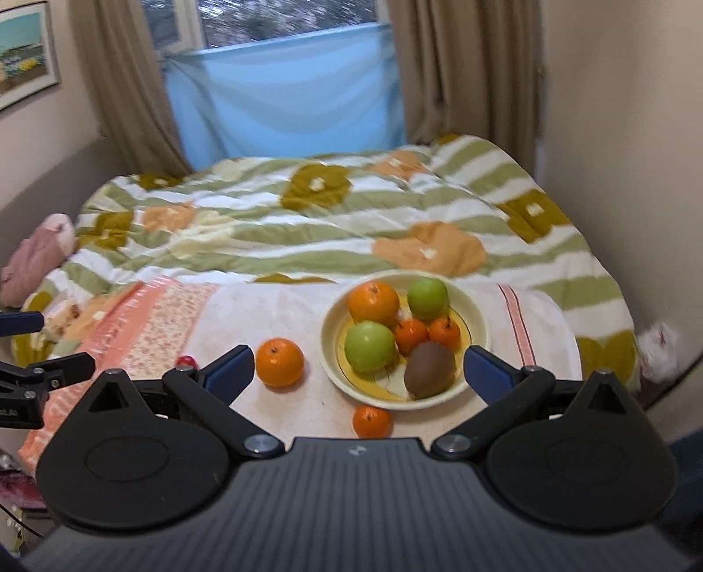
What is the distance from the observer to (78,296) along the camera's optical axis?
29.70 inches

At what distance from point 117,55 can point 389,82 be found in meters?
1.331

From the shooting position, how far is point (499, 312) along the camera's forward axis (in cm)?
39.8

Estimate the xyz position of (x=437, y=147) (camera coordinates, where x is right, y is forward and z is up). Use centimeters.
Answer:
(32.1, 120.5, 48.5)

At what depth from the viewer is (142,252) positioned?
96.3 centimetres

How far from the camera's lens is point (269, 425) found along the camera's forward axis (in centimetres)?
31.7

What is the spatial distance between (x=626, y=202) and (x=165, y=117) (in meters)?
1.910

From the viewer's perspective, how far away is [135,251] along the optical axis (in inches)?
37.72

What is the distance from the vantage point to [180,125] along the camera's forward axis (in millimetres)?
1401

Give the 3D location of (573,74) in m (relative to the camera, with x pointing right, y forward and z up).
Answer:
(0.783, 0.826, 0.708)

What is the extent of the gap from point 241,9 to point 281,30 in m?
0.238

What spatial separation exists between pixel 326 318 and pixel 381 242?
0.478 metres

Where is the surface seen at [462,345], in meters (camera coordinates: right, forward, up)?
(0.124, 0.362, -0.086)

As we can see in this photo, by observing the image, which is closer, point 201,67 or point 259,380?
point 259,380

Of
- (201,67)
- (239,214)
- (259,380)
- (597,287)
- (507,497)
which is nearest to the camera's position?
(507,497)

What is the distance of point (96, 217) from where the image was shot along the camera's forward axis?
1018mm

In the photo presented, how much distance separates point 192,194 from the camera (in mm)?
1216

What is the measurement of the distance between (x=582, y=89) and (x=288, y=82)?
1.242 m

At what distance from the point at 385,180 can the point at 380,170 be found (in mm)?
161

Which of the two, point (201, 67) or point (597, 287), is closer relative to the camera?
point (597, 287)

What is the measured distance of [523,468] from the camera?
4.4 centimetres

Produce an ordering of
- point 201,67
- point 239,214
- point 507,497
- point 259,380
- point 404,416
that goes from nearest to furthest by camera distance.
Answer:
1. point 507,497
2. point 404,416
3. point 259,380
4. point 239,214
5. point 201,67
